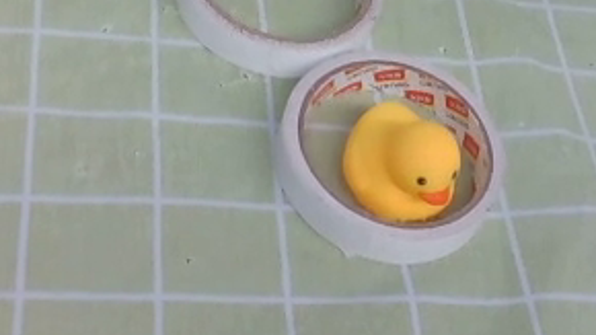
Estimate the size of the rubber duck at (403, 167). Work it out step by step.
Actual span ≈ 4.9 cm
Edges: (348, 136), (453, 196)
Apparent span = √((453 − 348)² + (196 − 136)²) = 121 px
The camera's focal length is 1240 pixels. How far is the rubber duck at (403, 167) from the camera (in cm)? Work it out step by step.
Distance = focal length × actual span / apparent span = 1240 × 4.9 / 121 = 50.2 cm
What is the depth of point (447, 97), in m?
0.529
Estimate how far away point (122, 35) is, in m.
0.527
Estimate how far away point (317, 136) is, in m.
0.514
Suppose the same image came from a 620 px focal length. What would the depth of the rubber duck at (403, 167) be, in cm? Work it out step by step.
Distance = focal length × actual span / apparent span = 620 × 4.9 / 121 = 25.1 cm
